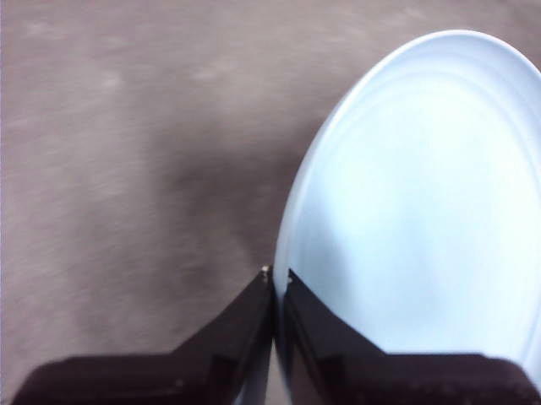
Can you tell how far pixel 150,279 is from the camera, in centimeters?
Roughly 25.1 cm
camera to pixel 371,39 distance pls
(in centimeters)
Roughly 33.0 cm
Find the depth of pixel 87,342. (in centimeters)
Roughly 23.6 cm
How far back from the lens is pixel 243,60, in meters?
Roughly 0.318 m
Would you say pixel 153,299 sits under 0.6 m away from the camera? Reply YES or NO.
YES
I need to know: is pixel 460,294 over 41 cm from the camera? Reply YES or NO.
NO
